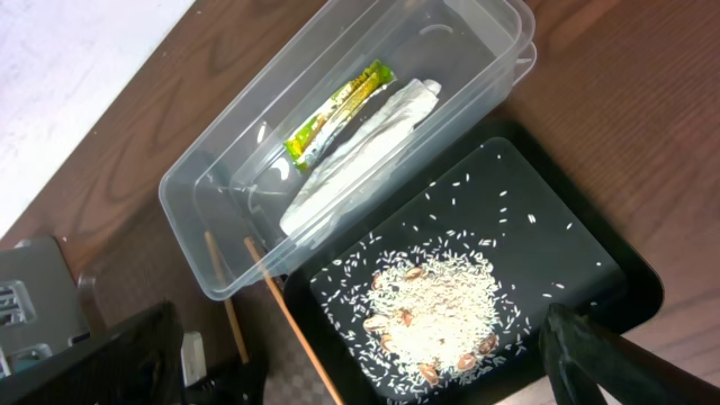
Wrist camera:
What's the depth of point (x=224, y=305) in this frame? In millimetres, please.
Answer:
433 millimetres.
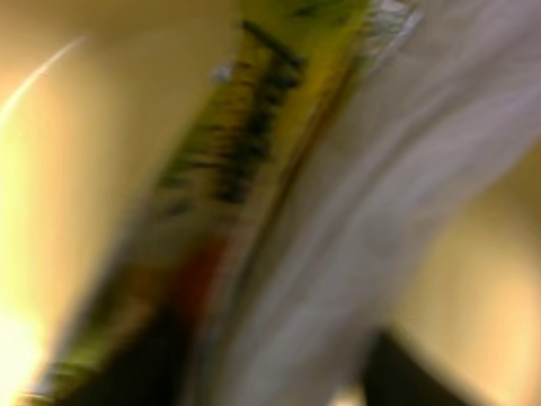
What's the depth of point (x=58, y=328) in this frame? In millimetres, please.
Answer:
107 millimetres.
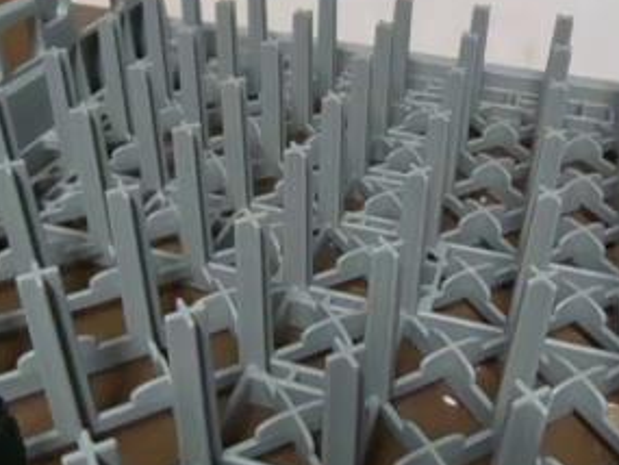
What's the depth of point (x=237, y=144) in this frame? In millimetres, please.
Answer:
393 millimetres.
